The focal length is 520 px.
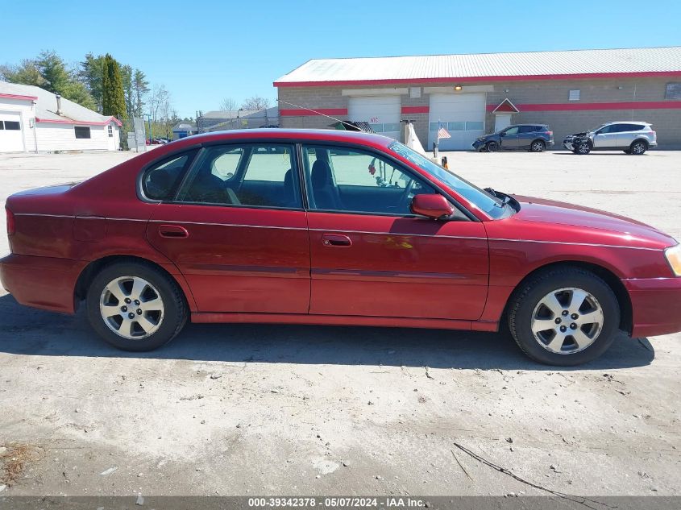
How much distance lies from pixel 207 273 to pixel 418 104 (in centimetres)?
3361

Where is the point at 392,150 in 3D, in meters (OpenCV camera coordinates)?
(0.38, -0.77, 3.79)

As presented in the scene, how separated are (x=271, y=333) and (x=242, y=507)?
2005mm

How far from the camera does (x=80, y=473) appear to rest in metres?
2.58

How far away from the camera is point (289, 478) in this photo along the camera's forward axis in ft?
8.38

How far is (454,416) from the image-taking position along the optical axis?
3094mm

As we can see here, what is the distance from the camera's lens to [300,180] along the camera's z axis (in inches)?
149

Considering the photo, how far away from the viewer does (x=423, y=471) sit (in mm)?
2604

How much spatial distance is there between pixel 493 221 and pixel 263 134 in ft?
6.02

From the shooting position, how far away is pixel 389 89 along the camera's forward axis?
3497 centimetres

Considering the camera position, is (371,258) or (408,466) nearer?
(408,466)

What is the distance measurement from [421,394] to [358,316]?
0.73m

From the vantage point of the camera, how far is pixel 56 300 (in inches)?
155

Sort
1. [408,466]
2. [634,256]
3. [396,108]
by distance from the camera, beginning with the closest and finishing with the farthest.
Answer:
[408,466], [634,256], [396,108]

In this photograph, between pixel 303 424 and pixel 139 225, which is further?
pixel 139 225

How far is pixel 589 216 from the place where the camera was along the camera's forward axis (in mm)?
3928

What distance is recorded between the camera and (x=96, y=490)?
2465 millimetres

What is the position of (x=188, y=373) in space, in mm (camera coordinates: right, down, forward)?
(-1067, 830, 3615)

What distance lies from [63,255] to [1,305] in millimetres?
1673

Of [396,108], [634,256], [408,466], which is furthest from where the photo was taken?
[396,108]

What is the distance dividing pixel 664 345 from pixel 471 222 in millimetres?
2028

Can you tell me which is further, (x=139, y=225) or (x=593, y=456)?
(x=139, y=225)

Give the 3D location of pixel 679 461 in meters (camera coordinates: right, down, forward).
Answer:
(1.76, 1.07, 2.68)
